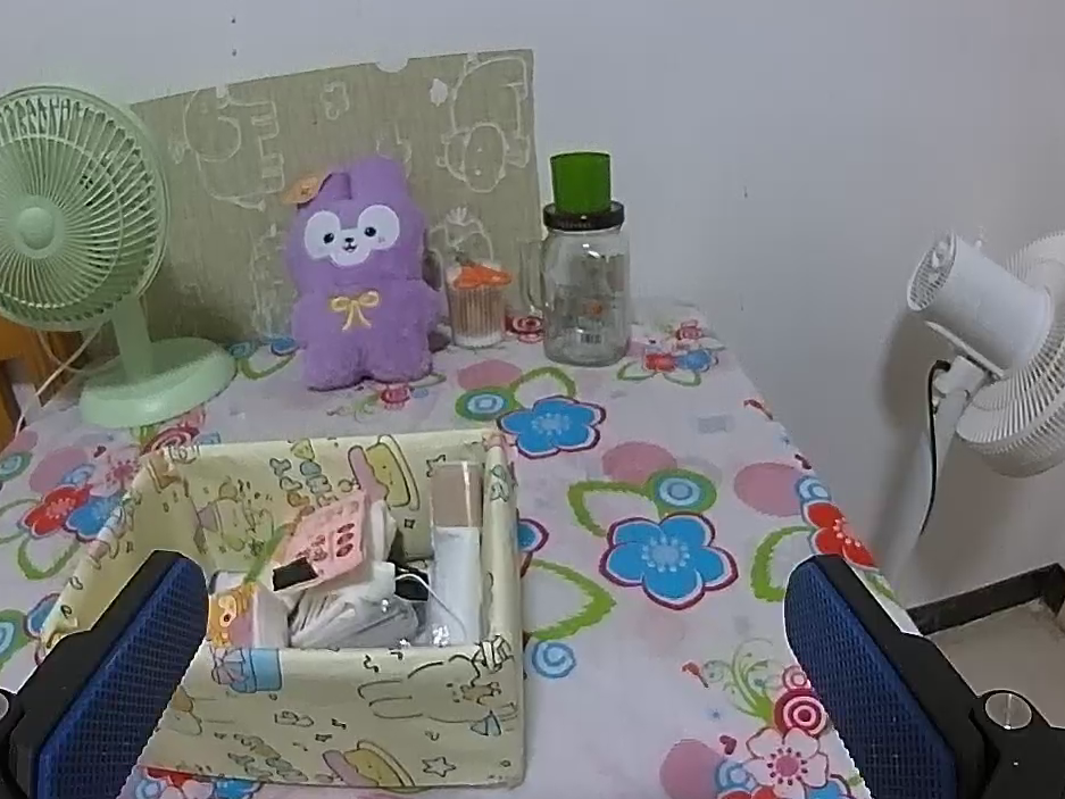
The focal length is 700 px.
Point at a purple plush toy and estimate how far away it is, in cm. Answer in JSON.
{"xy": [363, 282], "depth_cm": 61.0}
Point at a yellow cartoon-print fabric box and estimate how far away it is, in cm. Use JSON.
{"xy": [363, 699], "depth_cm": 23.0}
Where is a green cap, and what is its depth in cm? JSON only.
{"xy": [580, 183], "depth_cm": 56.8}
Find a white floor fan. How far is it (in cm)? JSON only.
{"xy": [1030, 347], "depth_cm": 57.4}
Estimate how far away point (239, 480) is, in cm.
36.0
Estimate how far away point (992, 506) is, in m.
0.948
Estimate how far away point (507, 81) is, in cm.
65.6
